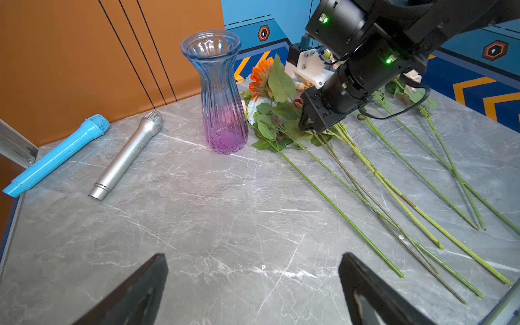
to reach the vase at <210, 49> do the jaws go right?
No.
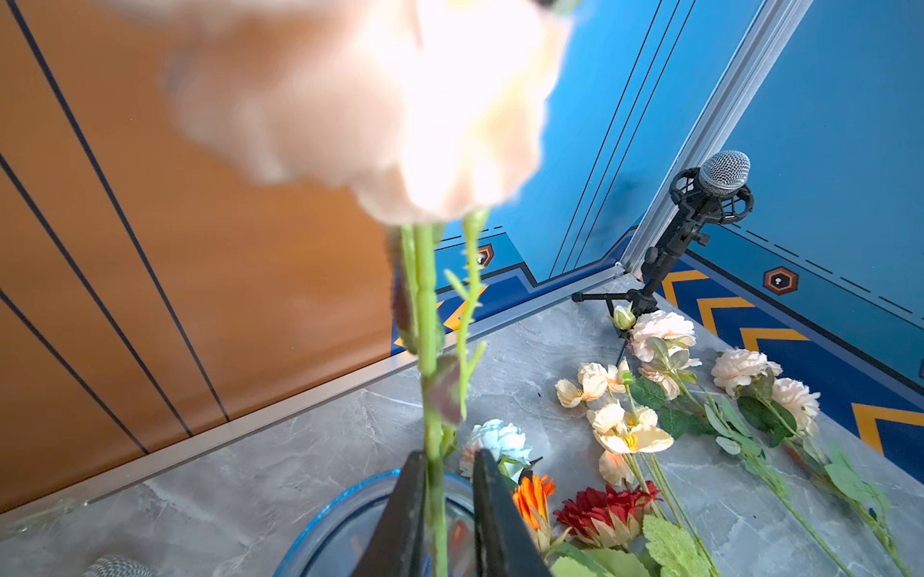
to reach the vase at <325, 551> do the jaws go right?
No.
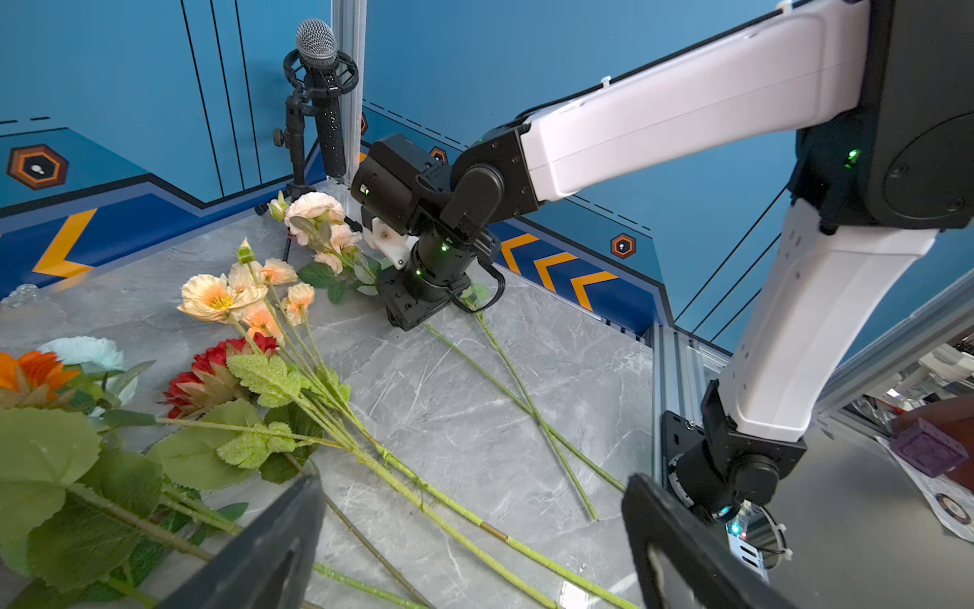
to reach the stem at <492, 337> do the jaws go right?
Yes.
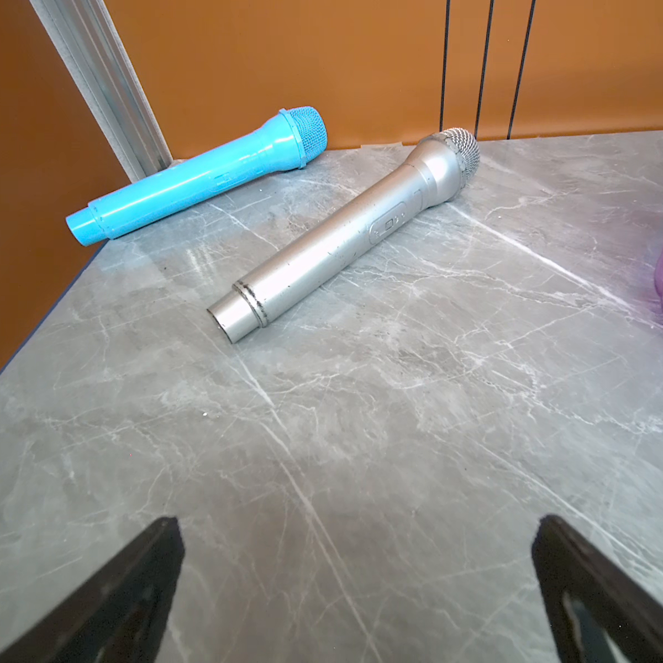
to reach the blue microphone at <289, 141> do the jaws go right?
No.
